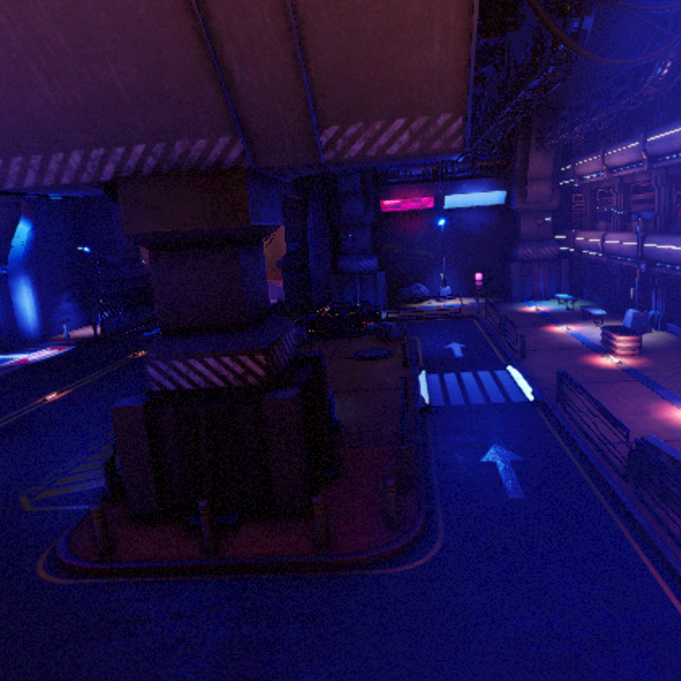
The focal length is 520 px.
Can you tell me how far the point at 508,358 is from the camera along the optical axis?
882 inches

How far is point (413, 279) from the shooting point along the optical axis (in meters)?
40.0

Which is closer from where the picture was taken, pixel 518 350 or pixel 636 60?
pixel 636 60

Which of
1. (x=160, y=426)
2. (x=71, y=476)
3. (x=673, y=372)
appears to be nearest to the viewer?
(x=160, y=426)

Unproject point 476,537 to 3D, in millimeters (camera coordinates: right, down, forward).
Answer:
(2756, 3937, 10324)

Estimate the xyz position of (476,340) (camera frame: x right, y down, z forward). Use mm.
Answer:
(7148, -27, 26481)

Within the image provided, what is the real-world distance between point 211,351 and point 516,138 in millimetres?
29355

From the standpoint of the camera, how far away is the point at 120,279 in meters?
41.3

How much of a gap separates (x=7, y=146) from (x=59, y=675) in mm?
9291

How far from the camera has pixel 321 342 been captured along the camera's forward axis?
28.6m

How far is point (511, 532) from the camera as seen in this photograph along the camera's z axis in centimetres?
1034

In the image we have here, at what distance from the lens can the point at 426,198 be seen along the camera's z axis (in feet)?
124

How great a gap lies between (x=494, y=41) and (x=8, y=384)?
86.1ft

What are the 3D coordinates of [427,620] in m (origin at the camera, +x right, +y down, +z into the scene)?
(1.44, 4.49, 8.39)

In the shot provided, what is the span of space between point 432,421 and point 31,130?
1266 centimetres

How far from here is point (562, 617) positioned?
8095 millimetres

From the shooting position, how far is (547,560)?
9416 mm

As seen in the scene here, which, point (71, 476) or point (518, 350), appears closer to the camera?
point (71, 476)

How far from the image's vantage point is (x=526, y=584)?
8.88m

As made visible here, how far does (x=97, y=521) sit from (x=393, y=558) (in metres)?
5.84

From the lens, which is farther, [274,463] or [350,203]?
[350,203]

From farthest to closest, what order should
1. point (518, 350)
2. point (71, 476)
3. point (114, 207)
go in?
point (114, 207) > point (518, 350) > point (71, 476)

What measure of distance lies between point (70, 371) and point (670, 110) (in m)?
31.6
